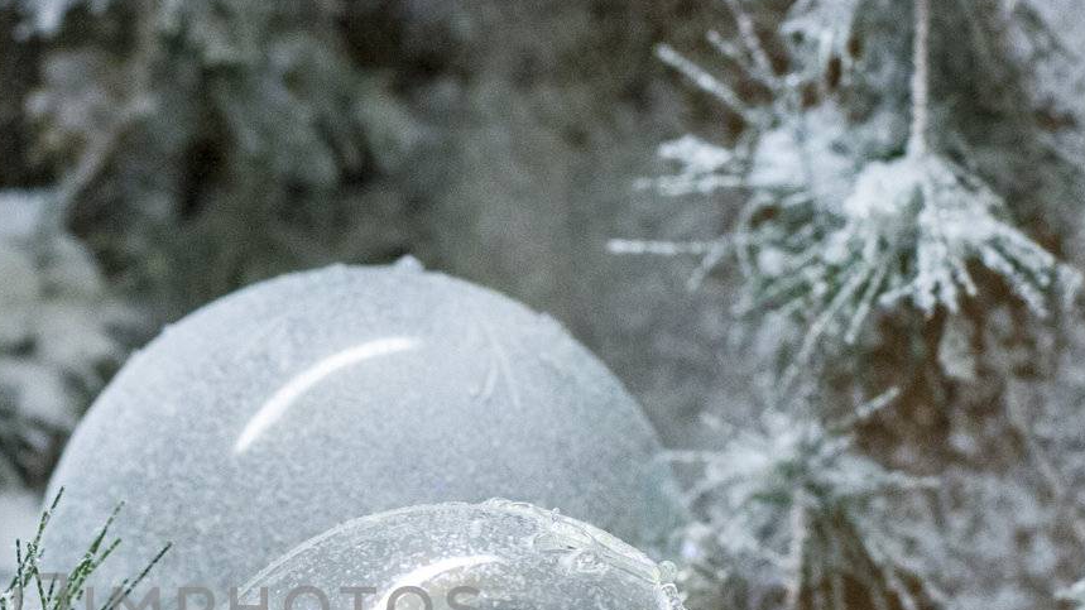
Q: Between the frosted white christmas ball located at (337,436) and the spot at pixel (752,472), what's the distance?
1: 7.9 inches
2: 4.6 inches
A: 2
Q: Need the farther of the spot at pixel (921,243) and the spot at pixel (966,550) from the camera.
1: the spot at pixel (966,550)
2: the spot at pixel (921,243)
A: 1
Q: Give me the depth of the frosted white christmas ball located at (337,436).
1: 26.1 inches
2: 17.5 inches
A: 2
Q: From the camera, how far is the spot at pixel (422,379)?
1: 33.6 inches
2: 17.7 inches
A: 2
